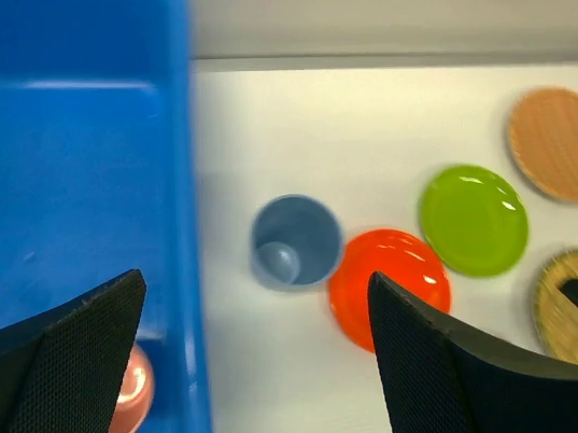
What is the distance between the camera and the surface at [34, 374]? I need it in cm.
7.9
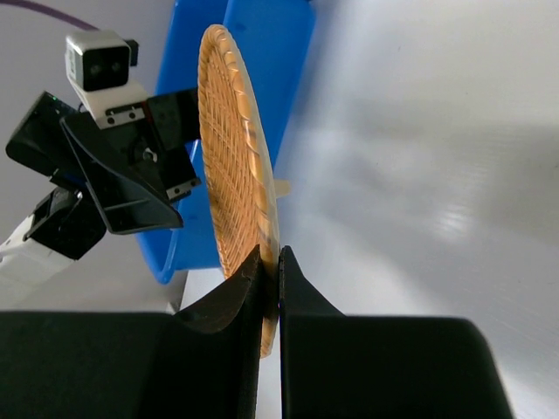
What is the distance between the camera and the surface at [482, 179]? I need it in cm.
28.6
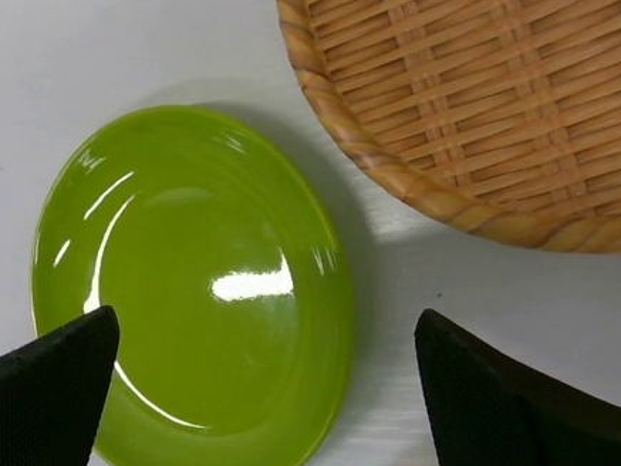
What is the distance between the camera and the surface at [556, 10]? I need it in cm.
15.5
